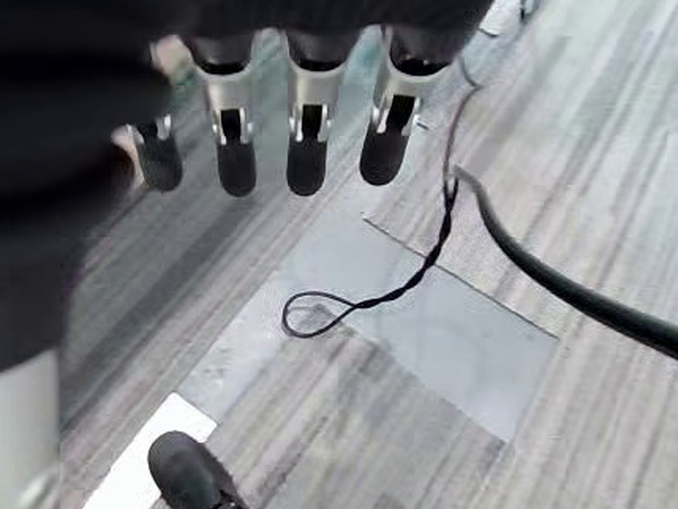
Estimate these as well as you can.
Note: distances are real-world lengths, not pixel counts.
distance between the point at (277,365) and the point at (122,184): 22.3 inches
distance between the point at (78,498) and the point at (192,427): 5.6 inches
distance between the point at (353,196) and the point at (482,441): 14.8 inches
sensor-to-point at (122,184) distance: 2.7 inches
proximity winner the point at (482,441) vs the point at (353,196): the point at (482,441)
